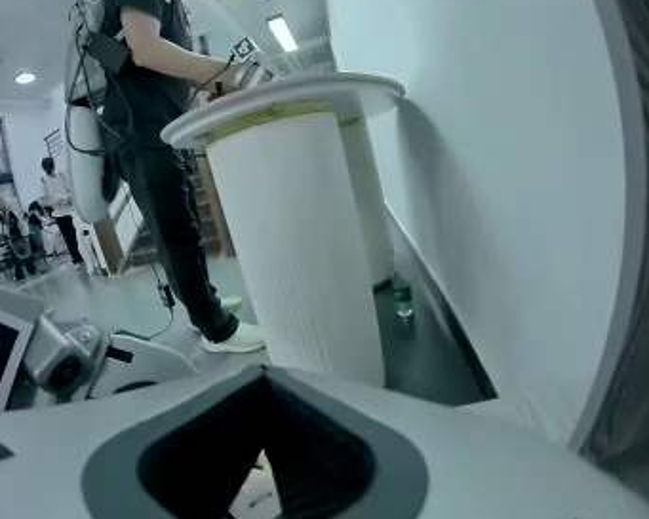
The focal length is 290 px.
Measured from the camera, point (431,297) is 1040 millimetres away.
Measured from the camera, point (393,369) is 821 millimetres away.
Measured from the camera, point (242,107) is 366 millimetres away.
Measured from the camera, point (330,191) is 507 millimetres away.
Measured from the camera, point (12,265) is 2973 millimetres away.
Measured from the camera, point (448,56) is 424 millimetres away.
